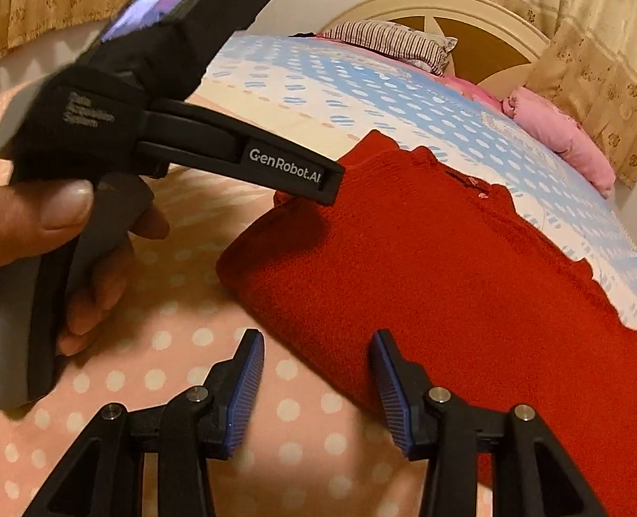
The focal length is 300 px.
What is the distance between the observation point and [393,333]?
0.131m

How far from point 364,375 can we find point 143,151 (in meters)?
0.115

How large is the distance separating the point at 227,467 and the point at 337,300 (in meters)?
0.086

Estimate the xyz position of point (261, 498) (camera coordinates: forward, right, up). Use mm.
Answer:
(81, -21, -87)

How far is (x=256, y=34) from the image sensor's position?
178.8cm

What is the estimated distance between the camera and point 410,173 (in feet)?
0.751

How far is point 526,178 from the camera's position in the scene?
0.419 m

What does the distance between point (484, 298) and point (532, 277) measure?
0.079 metres

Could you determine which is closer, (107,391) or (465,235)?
(107,391)

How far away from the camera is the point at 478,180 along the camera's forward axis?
282 millimetres

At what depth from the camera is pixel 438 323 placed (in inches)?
5.55

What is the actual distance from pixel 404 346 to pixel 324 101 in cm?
34.8

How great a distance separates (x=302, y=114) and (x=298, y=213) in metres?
0.218

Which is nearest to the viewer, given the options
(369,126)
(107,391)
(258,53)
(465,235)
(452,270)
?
(107,391)

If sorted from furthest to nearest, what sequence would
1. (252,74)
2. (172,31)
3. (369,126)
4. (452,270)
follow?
(252,74) → (369,126) → (452,270) → (172,31)

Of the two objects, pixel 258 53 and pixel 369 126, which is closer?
pixel 369 126

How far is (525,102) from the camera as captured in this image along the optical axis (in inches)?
33.85

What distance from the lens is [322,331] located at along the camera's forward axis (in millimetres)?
125

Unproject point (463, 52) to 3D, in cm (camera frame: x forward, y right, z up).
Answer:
(117.4, 77.7, 110.3)

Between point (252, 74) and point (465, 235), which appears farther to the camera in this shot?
point (252, 74)

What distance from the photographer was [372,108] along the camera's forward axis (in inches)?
15.93

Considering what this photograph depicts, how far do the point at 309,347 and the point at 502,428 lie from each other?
0.275 feet

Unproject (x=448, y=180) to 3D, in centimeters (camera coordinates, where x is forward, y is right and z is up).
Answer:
(25.5, 12.1, 7.3)
